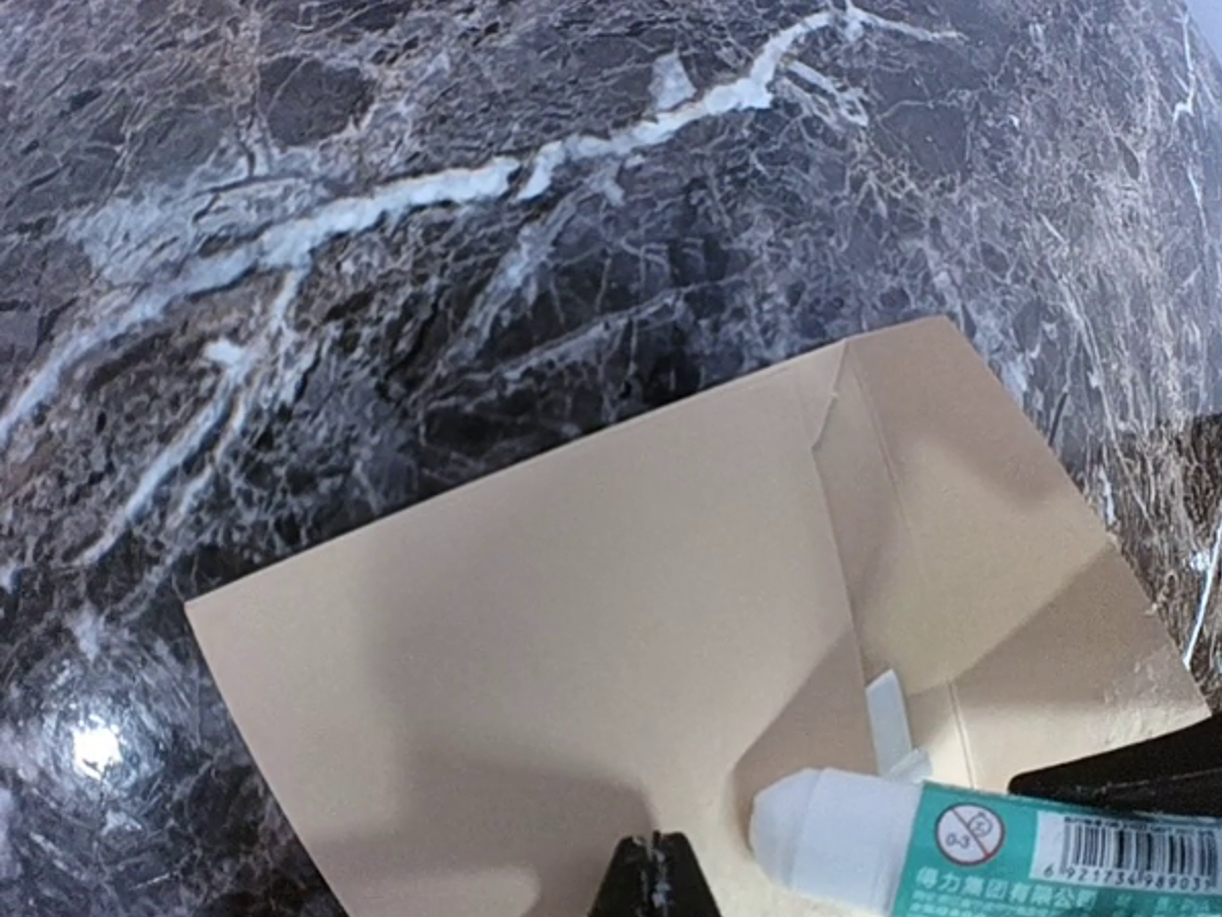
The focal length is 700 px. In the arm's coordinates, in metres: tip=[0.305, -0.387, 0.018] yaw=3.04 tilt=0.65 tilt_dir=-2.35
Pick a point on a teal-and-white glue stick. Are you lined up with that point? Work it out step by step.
Teal-and-white glue stick: at (993, 866)
Spot straight below the gripper: (640, 850)
Gap right in the image ≈ 0.035 m
Gap up in the image ≈ 0.002 m
Image right, in the arm's axes = (cos(yaw), sin(yaw)) = (cos(3.04), sin(3.04)) = (-0.995, 0.101)
Image up, in the arm's axes = (-sin(yaw), cos(yaw)) = (-0.101, -0.995)
Move = gap right * image right + gap up * image up = 0.035 * (-0.995, 0.101) + 0.002 * (-0.101, -0.995) = (-0.035, 0.002) m
Target = tip + move = (0.305, -0.387) + (-0.035, 0.002) = (0.270, -0.385) m
Distance to move = sqrt((-0.035)^2 + 0.002^2) = 0.035 m
Lined up (within 0.02 m)? 0.035 >= 0.02, so no
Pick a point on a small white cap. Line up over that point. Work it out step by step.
Small white cap: at (830, 830)
Spot straight below the gripper: (640, 850)
Gap right in the image ≈ 0.022 m
Gap up in the image ≈ 0.005 m
Image right, in the arm's axes = (cos(yaw), sin(yaw)) = (cos(3.04), sin(3.04)) = (-0.995, 0.101)
Image up, in the arm's axes = (-sin(yaw), cos(yaw)) = (-0.101, -0.995)
Move = gap right * image right + gap up * image up = 0.022 * (-0.995, 0.101) + 0.005 * (-0.101, -0.995) = (-0.022, -0.003) m
Target = tip + move = (0.305, -0.387) + (-0.022, -0.003) = (0.283, -0.390) m
Distance to move = sqrt((-0.022)^2 + (-0.003)^2) = 0.022 m
Lined up before moving (within 0.02 m)? 0.022 >= 0.02, so no
